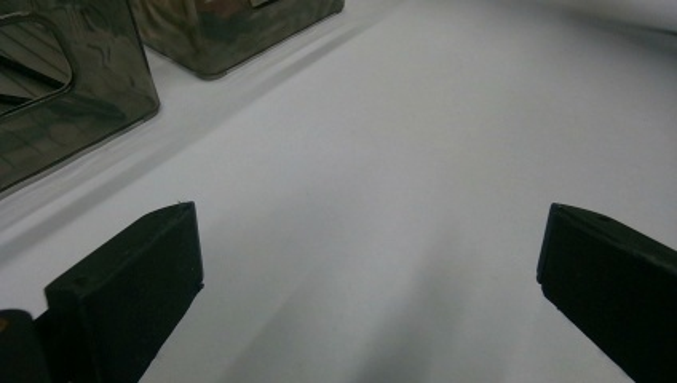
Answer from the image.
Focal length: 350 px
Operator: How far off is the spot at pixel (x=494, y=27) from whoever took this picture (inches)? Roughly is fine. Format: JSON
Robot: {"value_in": 12}
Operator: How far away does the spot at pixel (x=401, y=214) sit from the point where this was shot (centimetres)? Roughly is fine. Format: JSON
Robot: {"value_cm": 16}
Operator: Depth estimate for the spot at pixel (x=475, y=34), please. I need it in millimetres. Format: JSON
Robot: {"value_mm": 290}
